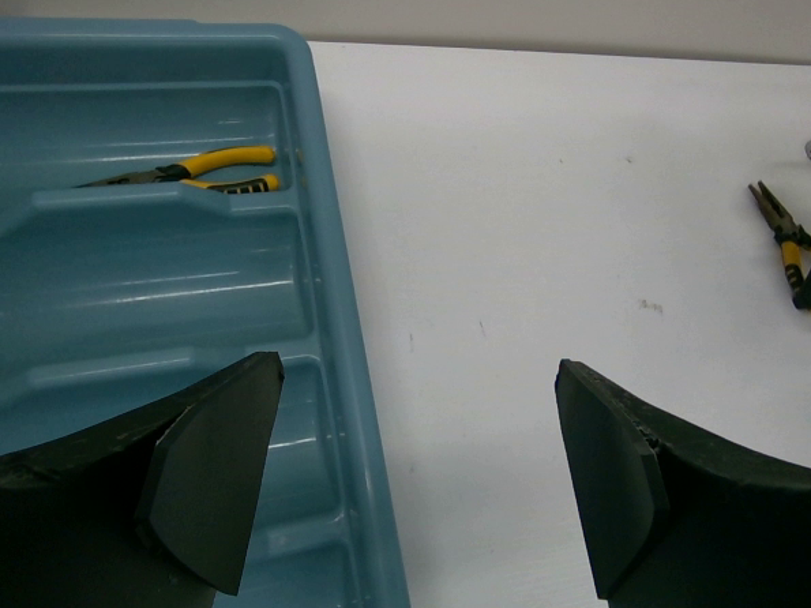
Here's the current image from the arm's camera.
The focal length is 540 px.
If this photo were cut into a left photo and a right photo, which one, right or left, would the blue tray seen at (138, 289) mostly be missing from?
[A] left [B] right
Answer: [B]
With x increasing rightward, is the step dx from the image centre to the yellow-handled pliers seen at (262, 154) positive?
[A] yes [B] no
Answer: [B]
